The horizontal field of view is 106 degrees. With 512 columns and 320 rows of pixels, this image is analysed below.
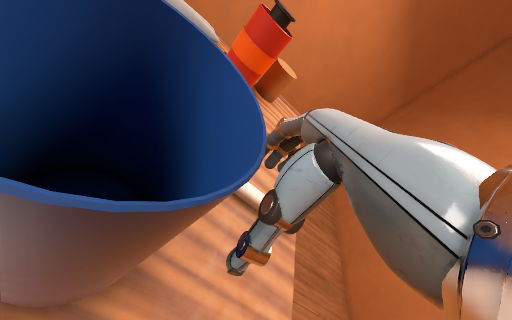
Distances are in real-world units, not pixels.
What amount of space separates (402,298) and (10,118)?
187.6 cm

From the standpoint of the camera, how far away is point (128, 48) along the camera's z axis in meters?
0.15

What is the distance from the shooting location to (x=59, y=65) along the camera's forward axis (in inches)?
5.47

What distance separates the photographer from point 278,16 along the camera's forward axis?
0.52 metres

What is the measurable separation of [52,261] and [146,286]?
0.19 m

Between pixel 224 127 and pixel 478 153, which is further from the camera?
pixel 478 153

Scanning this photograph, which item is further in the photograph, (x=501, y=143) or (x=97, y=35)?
(x=501, y=143)

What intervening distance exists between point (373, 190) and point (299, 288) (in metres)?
1.53

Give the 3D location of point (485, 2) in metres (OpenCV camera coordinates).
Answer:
(2.098, -1.439, 1.785)

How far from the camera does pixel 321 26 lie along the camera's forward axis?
2131mm

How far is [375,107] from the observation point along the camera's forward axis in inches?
99.04

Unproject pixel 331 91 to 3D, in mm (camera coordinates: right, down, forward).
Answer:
(969, -879, 2507)

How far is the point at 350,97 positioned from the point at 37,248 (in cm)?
288.0

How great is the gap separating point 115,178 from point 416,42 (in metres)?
2.88

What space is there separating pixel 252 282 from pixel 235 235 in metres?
0.08

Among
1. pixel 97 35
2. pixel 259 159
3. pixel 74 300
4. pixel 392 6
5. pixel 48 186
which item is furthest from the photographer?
pixel 392 6

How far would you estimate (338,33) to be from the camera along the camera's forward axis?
213.8 cm

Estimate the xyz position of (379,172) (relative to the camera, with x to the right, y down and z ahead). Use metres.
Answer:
(0.041, 0.004, 0.065)

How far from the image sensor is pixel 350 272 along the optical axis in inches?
65.18

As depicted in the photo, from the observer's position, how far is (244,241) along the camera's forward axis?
0.13 meters

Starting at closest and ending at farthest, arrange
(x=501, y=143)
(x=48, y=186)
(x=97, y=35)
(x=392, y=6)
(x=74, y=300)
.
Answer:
1. (x=97, y=35)
2. (x=74, y=300)
3. (x=48, y=186)
4. (x=501, y=143)
5. (x=392, y=6)

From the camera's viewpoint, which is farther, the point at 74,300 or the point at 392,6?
the point at 392,6

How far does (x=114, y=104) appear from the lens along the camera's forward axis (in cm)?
18.6
